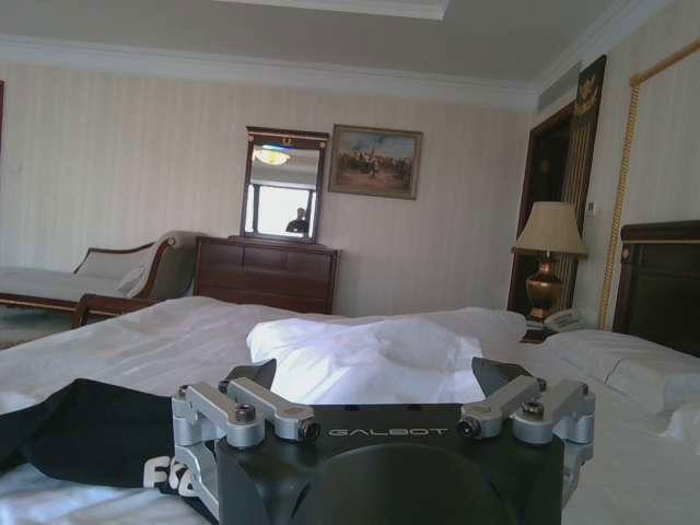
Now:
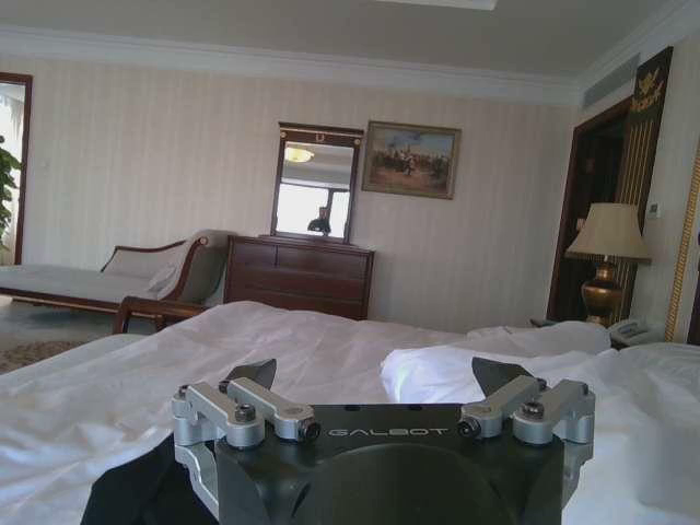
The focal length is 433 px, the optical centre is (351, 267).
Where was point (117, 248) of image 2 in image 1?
[90, 250]
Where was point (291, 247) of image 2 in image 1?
[257, 247]
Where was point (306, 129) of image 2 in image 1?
[273, 133]
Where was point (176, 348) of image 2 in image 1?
[110, 335]
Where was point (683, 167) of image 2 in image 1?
[613, 168]
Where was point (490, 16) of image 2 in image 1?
[443, 25]
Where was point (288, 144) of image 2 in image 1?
[257, 148]
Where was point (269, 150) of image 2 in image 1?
[238, 153]
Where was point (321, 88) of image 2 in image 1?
[287, 92]
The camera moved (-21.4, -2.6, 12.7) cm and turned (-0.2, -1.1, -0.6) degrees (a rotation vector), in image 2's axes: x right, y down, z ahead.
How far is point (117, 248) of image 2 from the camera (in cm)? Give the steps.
Match in image 1: (90, 250)
Lens distortion: small
With the camera's turn undone = (90, 250) rotated by (0.2, 1.1, 0.6) degrees = (101, 246)
Shift in x = 101 − 117 = -16 px
Pixels from centre = 101 − 351 = -250 px
Depth = (focal length × move right − pixels from centre × move ahead) ÷ shift = (433 × (-21.4) − (-250) × 12.7) ÷ (-16) = (-9266.2 − (-3175)) ÷ (-16) = -6091.2 ÷ (-16) = 380.7 cm
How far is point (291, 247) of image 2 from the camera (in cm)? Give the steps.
Match in image 1: (257, 247)
Lens distortion: small
With the camera's turn undone = (257, 247) rotated by (0.2, 1.1, 0.6) degrees = (266, 245)
Shift in x = 266 − 291 = -25 px
Pixels from centre = 266 − 351 = -85 px
Depth = (focal length × move right − pixels from centre × move ahead) ÷ shift = (433 × (-21.4) − (-85) × 12.7) ÷ (-25) = (-9266.2 − (-1079.5)) ÷ (-25) = -8186.7 ÷ (-25) = 327.5 cm
